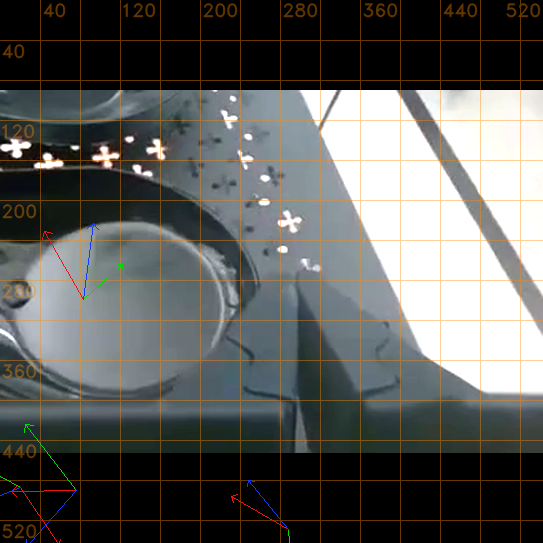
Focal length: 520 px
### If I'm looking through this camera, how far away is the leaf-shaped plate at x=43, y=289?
12.5 centimetres

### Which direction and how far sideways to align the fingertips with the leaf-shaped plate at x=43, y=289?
6.0 centimetres left

